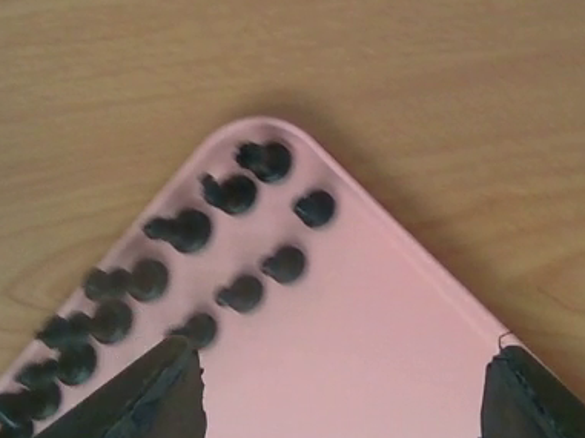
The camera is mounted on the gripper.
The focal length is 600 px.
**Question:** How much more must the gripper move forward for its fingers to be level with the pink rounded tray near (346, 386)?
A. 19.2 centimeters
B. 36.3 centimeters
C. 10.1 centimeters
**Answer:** C

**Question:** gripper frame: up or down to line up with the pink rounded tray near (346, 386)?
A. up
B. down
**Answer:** B

